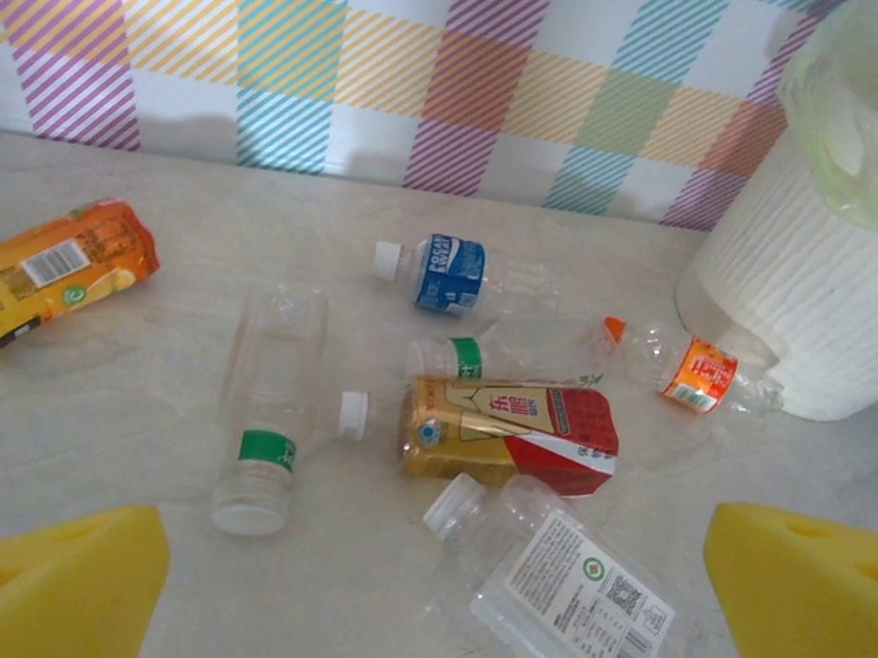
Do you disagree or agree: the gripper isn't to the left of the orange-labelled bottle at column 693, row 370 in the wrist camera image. Disagree.
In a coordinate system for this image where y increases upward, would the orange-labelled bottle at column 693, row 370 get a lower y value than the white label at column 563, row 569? No.
